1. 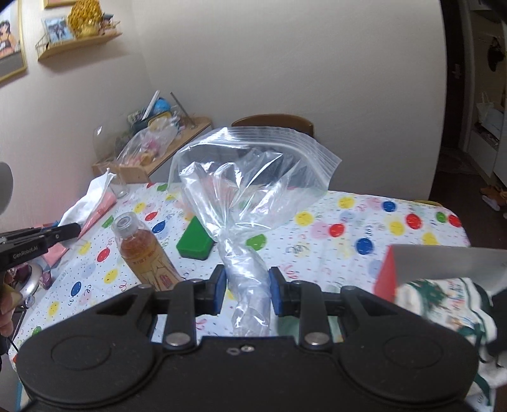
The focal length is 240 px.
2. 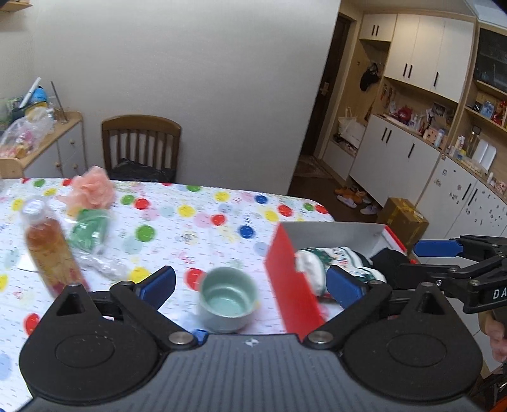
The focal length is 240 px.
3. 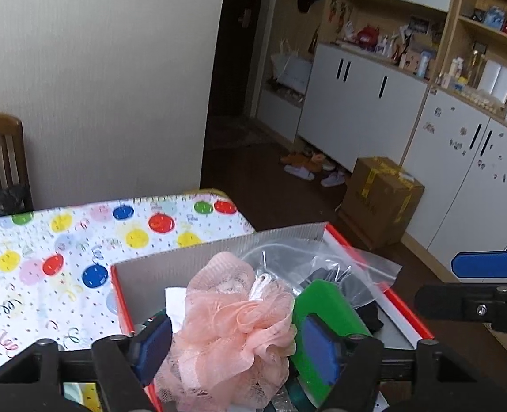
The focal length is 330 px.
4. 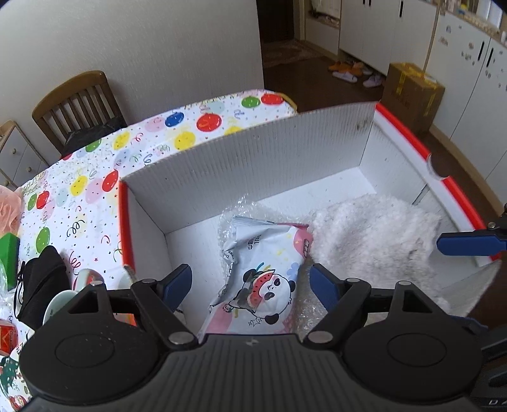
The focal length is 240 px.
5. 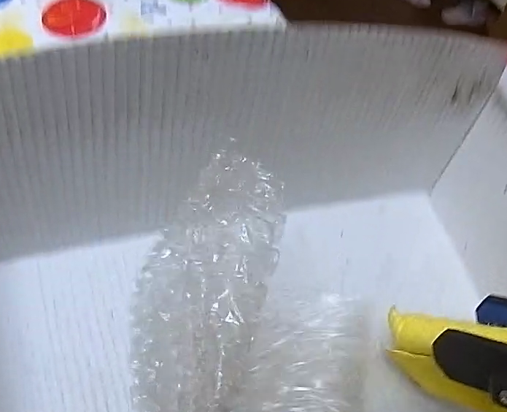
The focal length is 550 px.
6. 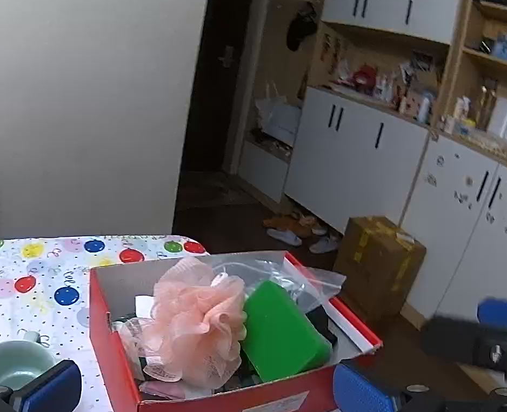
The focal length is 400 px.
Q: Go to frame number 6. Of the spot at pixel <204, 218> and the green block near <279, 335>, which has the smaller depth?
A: the green block near <279, 335>
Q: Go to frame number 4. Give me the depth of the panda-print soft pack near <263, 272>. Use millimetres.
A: about 200 millimetres
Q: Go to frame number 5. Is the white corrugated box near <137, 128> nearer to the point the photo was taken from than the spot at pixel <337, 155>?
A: yes
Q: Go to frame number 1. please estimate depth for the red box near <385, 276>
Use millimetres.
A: about 283 millimetres
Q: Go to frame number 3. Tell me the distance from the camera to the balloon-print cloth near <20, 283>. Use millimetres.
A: about 370 millimetres
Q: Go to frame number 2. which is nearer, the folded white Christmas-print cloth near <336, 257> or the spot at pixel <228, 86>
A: the folded white Christmas-print cloth near <336, 257>
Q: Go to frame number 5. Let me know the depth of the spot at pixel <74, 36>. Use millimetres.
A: about 328 millimetres
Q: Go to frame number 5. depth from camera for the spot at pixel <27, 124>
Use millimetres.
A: about 172 millimetres
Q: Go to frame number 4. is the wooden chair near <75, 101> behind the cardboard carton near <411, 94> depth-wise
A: no
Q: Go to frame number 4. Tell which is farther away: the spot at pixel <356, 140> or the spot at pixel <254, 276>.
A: the spot at pixel <356, 140>
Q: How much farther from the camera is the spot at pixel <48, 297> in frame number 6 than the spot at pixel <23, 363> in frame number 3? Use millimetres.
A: 444 millimetres
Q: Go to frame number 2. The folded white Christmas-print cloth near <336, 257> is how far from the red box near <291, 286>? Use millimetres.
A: about 124 millimetres
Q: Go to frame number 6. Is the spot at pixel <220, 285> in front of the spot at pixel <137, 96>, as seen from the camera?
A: yes
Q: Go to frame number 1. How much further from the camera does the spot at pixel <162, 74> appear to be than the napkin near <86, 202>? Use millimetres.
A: about 875 millimetres
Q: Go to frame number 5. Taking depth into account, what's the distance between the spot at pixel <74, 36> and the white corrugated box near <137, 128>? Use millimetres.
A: about 173 millimetres
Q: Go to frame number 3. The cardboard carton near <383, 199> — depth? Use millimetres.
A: about 1706 millimetres
